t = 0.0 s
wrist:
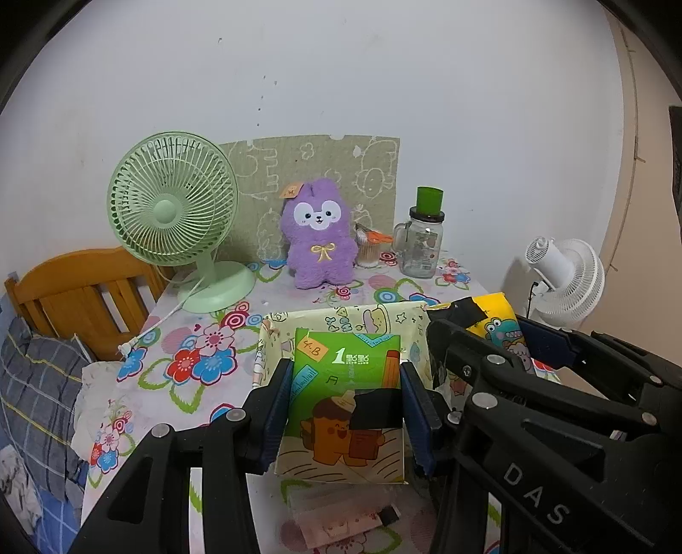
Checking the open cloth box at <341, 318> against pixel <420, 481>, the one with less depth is pixel <420, 481>.
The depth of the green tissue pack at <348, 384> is 4.2 inches.
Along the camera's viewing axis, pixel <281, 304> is 18.4 inches out.
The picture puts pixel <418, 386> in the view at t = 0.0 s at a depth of 3.7 inches.
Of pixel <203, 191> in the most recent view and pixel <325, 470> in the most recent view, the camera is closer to pixel <325, 470> in the most recent view.
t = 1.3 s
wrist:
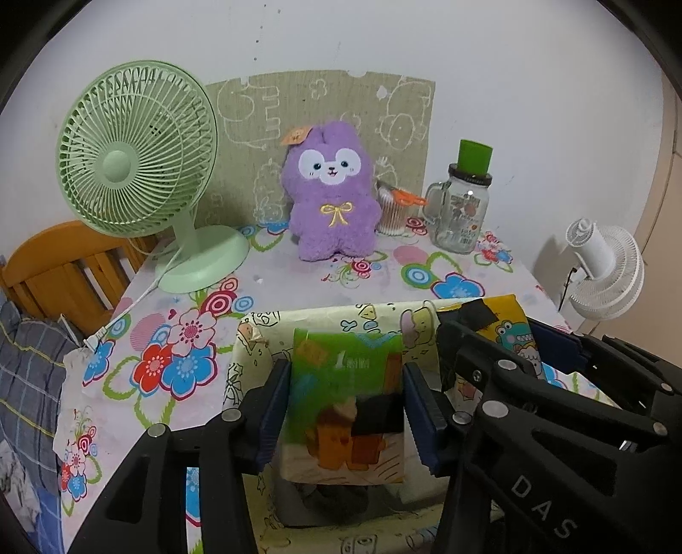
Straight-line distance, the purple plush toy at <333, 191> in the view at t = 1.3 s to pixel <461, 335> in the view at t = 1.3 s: 11.6 inches.
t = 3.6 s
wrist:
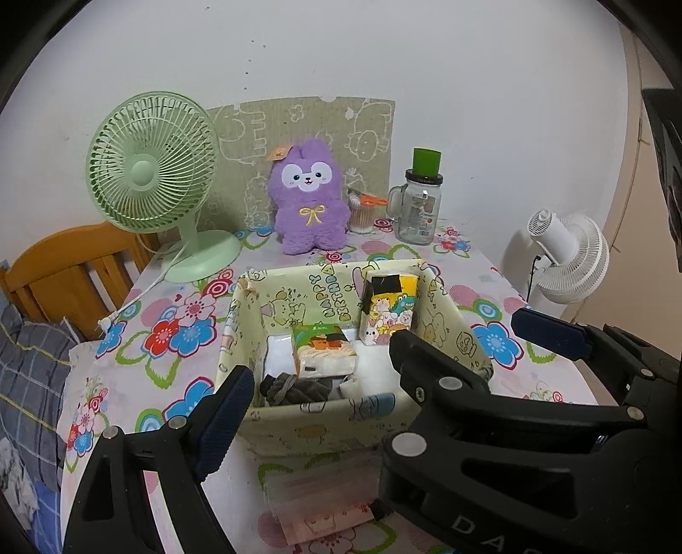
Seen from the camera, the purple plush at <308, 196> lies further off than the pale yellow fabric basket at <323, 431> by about 10.7 inches.
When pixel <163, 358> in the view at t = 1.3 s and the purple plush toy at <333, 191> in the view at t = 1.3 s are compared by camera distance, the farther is the purple plush toy at <333, 191> in the view at t = 1.3 s.
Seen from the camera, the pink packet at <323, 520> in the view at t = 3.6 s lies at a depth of 6.0 inches.
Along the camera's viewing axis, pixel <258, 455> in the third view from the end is 2.4 inches out.
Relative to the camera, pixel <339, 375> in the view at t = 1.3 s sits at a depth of 4.2 inches.
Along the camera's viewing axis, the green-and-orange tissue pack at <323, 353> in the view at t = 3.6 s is 8.9 inches out.
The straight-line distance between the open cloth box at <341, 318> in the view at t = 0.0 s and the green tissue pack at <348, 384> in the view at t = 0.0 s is 7.6 inches.
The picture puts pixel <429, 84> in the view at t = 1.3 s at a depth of 12.8 inches.
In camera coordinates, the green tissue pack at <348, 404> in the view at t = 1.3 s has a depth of 3.9 inches.
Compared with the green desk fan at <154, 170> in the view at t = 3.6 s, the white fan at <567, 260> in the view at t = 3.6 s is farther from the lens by 11.4 inches.
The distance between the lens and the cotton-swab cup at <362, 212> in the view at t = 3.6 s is 19.7 inches.
